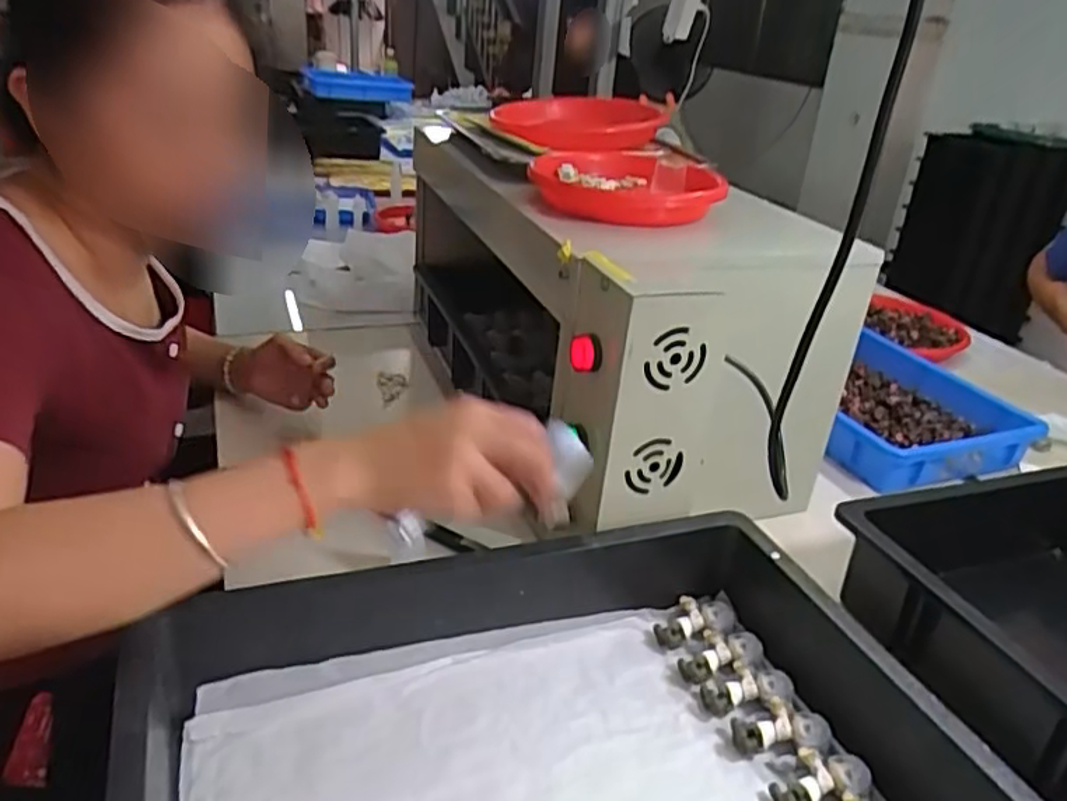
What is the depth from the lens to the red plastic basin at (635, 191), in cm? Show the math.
Opposite edges: (532, 184), (728, 184)
Physical size across the line of sight ≈ 18.7 cm
Size in pixels = 728 - 532 = 196 px
Focal length ≈ 780 px
Distance from the camera = focal length * physical size / size in pixels = 780 * 18.7 / 196 = 74.4 cm
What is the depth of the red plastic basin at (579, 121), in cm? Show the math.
Opposite edges: (490, 121), (668, 121)
Physical size across the line of sight ≈ 22.3 cm
Size in pixels = 668 - 490 = 178 px
Distance from the camera = focal length * physical size / size in pixels = 780 * 22.3 / 178 = 97.7 cm
